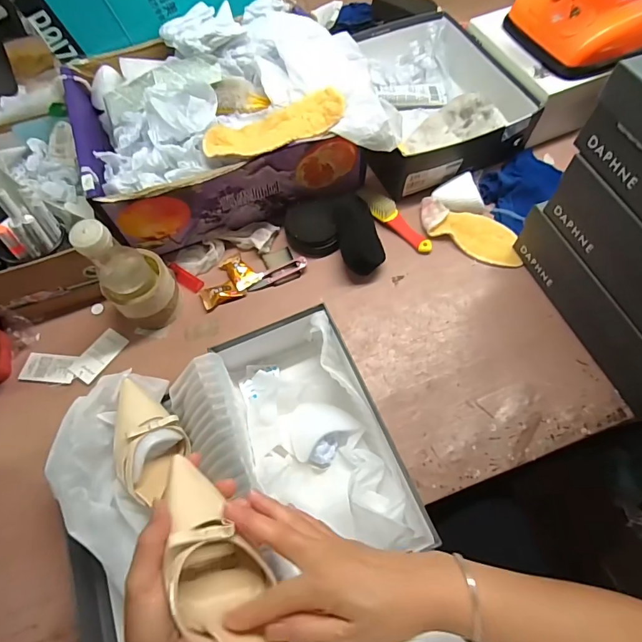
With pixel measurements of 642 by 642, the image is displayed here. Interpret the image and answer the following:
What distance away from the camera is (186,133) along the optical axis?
0.586 m

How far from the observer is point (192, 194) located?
0.583 meters

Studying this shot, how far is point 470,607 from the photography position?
285 millimetres

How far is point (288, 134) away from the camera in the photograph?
1.905 ft

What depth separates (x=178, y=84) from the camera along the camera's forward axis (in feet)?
2.003

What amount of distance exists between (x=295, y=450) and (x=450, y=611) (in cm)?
25.0

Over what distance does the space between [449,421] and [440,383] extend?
0.051m

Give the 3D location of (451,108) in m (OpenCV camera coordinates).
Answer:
(0.222, -0.361, 0.716)

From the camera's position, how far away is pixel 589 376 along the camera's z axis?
1.858ft

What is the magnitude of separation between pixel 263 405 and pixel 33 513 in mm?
321

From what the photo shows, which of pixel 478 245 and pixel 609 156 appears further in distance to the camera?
pixel 478 245

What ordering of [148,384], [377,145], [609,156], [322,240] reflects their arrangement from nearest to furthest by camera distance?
[609,156], [148,384], [377,145], [322,240]

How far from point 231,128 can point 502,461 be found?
1.886 ft

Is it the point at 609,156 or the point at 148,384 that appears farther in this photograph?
the point at 148,384

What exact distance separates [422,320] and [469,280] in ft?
0.335

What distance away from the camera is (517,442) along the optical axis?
53.3 cm

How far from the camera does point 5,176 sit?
623 millimetres

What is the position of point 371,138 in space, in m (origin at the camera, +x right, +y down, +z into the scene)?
(0.071, -0.251, 0.581)

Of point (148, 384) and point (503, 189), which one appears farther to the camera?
point (503, 189)

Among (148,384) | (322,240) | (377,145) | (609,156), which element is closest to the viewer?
(609,156)

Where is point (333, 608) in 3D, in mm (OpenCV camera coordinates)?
(8, 194, 283)

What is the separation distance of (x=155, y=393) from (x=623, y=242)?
0.580m

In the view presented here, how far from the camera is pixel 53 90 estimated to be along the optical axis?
67.5 centimetres
